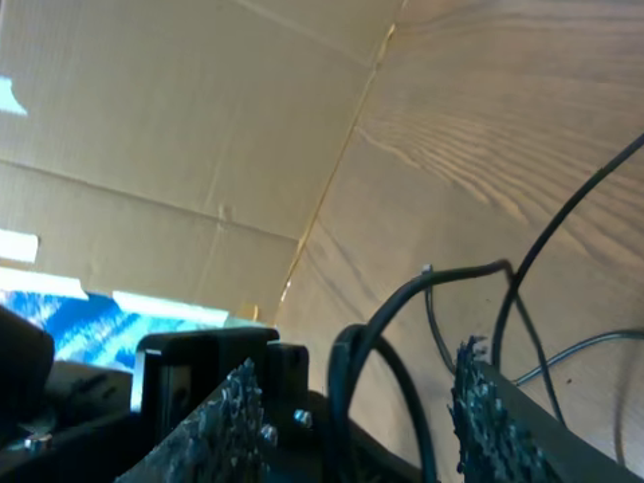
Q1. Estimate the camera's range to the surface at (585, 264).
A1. 0.347 meters

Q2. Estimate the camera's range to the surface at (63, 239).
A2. 0.807 meters

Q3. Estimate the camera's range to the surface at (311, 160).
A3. 0.864 meters

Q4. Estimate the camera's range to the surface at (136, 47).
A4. 0.714 meters

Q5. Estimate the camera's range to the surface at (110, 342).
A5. 0.914 meters

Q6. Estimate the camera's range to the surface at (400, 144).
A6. 0.669 meters

